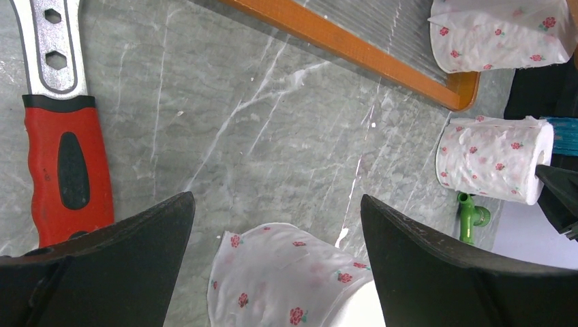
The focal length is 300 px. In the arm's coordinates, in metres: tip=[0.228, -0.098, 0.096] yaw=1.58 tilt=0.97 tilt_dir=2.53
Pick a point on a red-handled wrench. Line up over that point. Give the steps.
Red-handled wrench: pixel (67, 156)
Going straight down, the gripper lands at: (202, 175)
Error right in the image ≈ -0.080 m
Error up in the image ≈ 0.021 m
Image right, in the arm's axes = (cos(yaw), sin(yaw)) = (cos(1.58), sin(1.58)) = (-0.009, 1.000)
Image up, in the arm's axes = (-sin(yaw), cos(yaw)) = (-1.000, -0.009)
Move = error right × image right + error up × image up = -0.080 × (-0.009, 1.000) + 0.021 × (-1.000, -0.009) = (-0.020, -0.080) m
Target = tip + move = (0.228, -0.098) + (-0.020, -0.080) = (0.208, -0.178) m
Distance to move = √((-0.020)² + (-0.080)²) = 0.082 m
Lined up already (within 0.02 m)? 0.082 ≥ 0.02, so no
